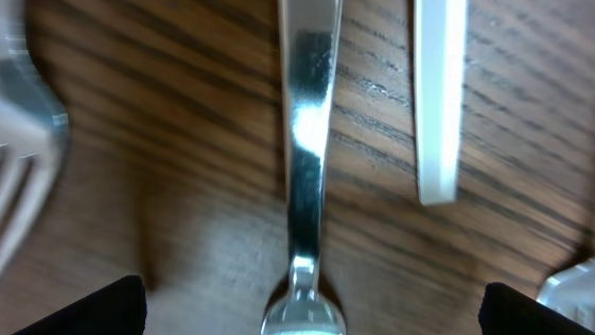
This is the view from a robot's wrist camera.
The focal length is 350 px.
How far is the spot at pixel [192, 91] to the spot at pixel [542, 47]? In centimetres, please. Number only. 8.2
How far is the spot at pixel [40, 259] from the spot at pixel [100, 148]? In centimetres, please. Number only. 3.9
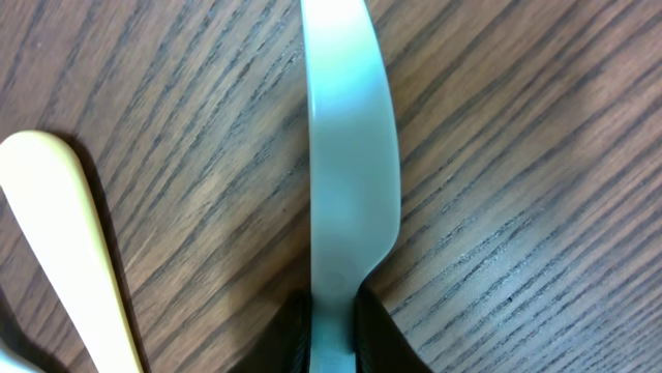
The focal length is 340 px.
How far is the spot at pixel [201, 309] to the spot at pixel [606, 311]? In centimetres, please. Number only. 11.5
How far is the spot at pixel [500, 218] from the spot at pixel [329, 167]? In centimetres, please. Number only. 4.6
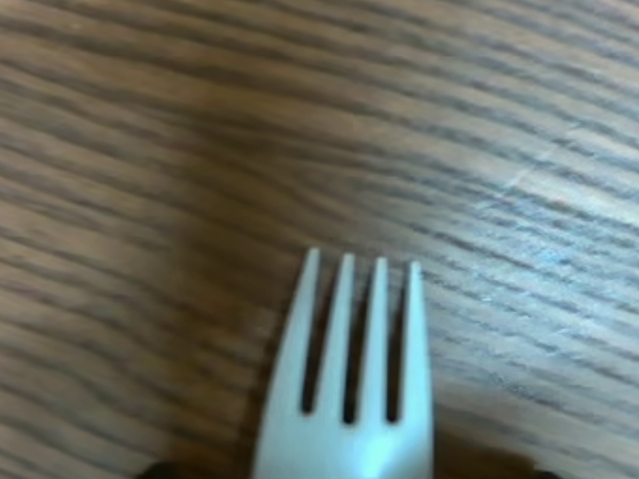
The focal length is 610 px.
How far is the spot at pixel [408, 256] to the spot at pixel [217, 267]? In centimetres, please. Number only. 3.0
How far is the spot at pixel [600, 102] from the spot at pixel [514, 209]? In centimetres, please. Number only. 2.1
